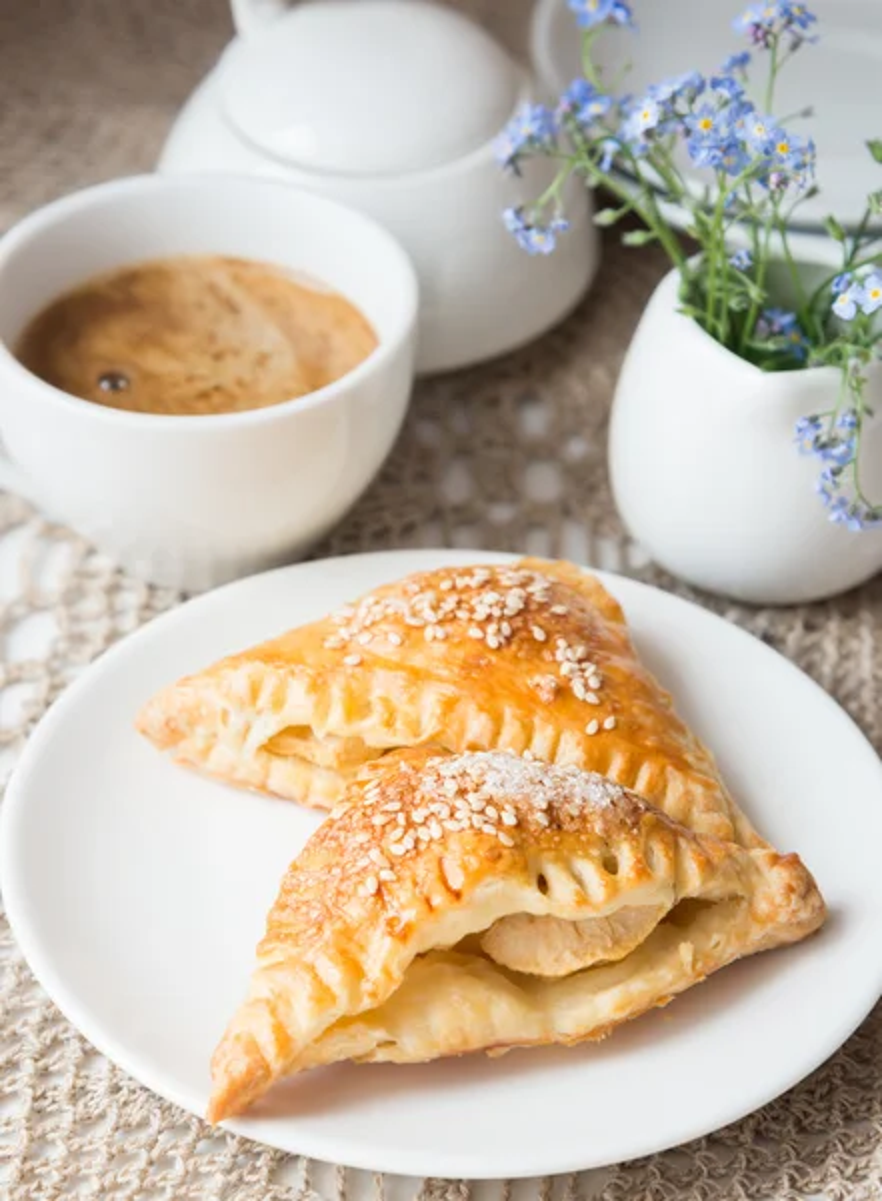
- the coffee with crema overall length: 87mm
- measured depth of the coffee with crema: 621mm
